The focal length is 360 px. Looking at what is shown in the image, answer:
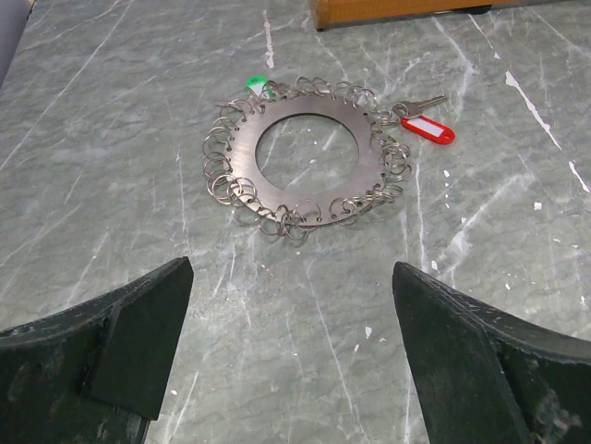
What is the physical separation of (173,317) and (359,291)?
147 millimetres

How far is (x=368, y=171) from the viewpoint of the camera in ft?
0.960

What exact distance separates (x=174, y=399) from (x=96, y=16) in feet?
1.451

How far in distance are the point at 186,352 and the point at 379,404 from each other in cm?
12.2

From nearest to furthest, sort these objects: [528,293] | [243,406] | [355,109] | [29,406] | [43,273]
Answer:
[29,406], [243,406], [528,293], [43,273], [355,109]

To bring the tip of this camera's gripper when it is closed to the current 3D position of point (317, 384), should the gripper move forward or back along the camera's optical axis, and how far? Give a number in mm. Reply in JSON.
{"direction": "forward", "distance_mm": 69}

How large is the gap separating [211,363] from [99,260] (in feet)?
0.384

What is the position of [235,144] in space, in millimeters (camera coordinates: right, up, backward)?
(-51, 69, -312)

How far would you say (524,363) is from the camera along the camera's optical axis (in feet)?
0.209

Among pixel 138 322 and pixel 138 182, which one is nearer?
pixel 138 322

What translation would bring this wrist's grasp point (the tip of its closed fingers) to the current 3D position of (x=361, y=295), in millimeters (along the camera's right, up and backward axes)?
(44, -29, -95)

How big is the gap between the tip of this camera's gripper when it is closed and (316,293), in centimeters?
10.2

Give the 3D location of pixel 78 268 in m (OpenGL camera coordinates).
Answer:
(-0.158, -0.032, -0.263)

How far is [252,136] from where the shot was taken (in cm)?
31.6

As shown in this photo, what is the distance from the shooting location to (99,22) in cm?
42.0

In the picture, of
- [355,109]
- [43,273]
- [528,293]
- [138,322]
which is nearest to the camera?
[138,322]

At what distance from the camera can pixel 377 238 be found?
265 millimetres

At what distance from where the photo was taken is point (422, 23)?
39.0cm

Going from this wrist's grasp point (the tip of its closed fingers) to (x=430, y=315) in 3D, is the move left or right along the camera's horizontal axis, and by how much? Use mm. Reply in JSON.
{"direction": "right", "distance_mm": 39}

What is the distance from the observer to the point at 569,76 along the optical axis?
1.115 ft

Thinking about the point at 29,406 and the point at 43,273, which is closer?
the point at 29,406

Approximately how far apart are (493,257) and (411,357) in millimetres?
163

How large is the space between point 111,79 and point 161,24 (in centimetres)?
9.8

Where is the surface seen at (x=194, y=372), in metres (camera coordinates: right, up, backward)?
(-0.063, -0.092, -0.225)

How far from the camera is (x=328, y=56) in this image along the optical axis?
369 millimetres

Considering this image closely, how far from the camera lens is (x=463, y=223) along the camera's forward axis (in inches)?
10.55

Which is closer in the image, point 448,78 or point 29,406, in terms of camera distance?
point 29,406
